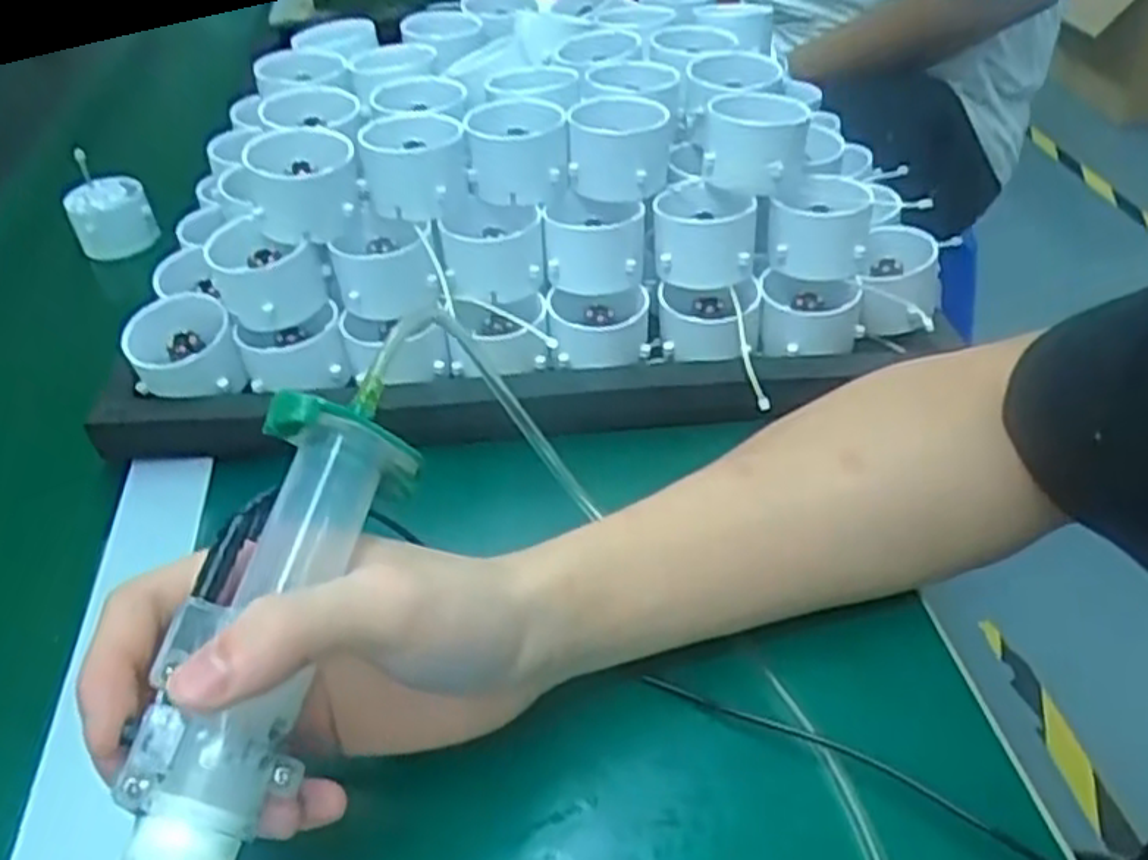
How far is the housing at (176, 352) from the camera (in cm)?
48.2
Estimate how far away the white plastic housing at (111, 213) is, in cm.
67.1
